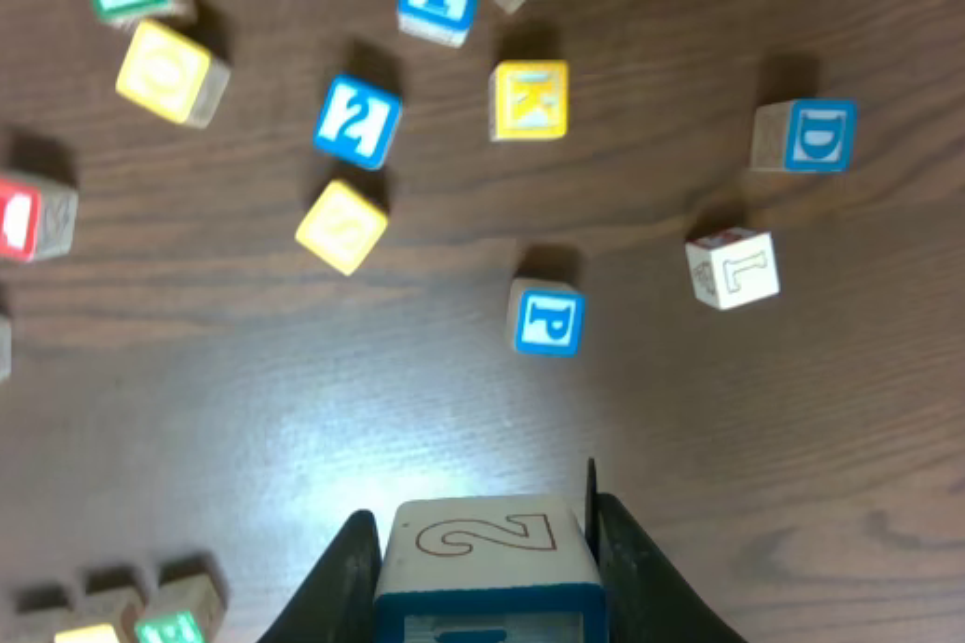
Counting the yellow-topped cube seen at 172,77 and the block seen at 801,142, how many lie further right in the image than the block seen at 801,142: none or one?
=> None.
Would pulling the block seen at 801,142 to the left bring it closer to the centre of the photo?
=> Yes.
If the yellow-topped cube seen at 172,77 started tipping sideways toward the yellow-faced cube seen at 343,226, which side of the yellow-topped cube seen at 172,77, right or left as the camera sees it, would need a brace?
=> Right.
